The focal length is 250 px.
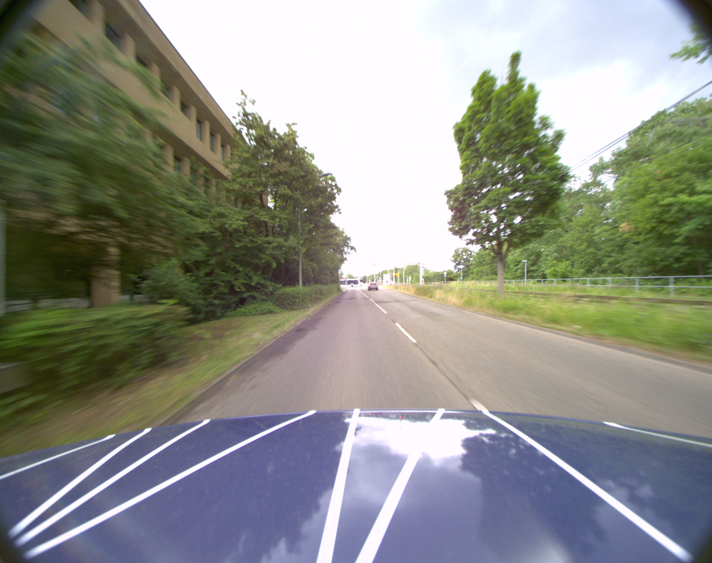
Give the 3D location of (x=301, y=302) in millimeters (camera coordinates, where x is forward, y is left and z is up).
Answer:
(14276, 3214, -1018)

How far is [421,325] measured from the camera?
364 inches

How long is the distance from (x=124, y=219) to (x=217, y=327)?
652 cm

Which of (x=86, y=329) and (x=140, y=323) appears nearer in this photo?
(x=86, y=329)

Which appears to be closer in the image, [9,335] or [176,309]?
[9,335]

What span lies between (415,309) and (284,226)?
8500mm

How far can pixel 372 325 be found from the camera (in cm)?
964

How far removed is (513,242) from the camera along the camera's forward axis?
11.5 metres

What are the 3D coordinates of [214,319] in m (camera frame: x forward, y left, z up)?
(13.27, 7.58, -1.83)

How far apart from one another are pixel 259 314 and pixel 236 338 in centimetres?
543

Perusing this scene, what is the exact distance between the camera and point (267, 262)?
13.3 metres

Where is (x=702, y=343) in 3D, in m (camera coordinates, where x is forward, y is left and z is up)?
(4.10, -5.66, -0.97)

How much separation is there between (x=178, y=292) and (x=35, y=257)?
20.7ft

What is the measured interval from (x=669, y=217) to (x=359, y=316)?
21.8 metres

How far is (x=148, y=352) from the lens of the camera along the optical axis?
13.4 feet

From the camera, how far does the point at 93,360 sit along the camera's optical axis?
325 cm

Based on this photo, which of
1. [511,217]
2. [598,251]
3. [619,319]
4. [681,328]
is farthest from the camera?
[598,251]

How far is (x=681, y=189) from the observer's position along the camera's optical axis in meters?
15.7

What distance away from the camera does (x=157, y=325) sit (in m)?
4.04

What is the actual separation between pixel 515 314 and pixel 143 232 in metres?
11.5

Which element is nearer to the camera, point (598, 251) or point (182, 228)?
point (182, 228)

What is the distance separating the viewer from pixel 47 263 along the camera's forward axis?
15.5 ft

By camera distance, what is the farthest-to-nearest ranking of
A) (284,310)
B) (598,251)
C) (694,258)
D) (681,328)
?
(598,251) > (694,258) > (284,310) > (681,328)
